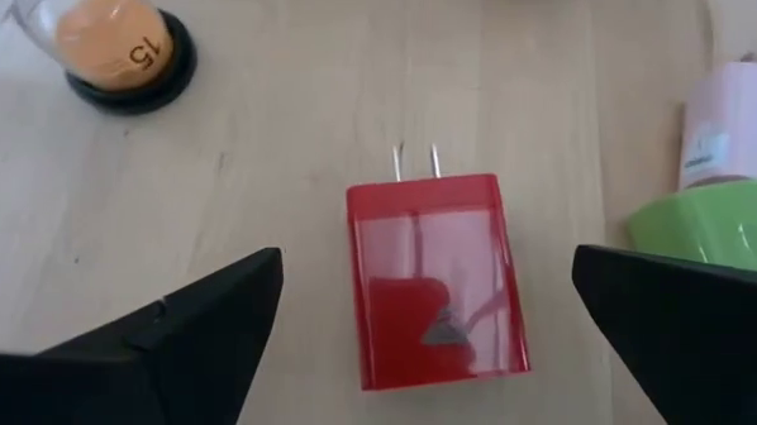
An arm moving in from the image's right side grabs the first object it reaches horizontally. Which is it, the red plug-in charger block @ (434,280) or the green block @ (713,224)?
1) the green block
2) the red plug-in charger block
=> 1
To guard the red plug-in charger block @ (434,280) against a sideways collision with the green block @ (713,224), on which side of the red plug-in charger block @ (434,280) should a bumper go, left or right?
1) left
2) right
=> 2
Would a gripper starting at the left edge of the image have more or less risk of hitting the pink block @ (738,127) than one at the right edge?
1) less
2) more
=> 1
Is it false that the pink block @ (738,127) sits left of the photo's centre?
1) no
2) yes
=> 2
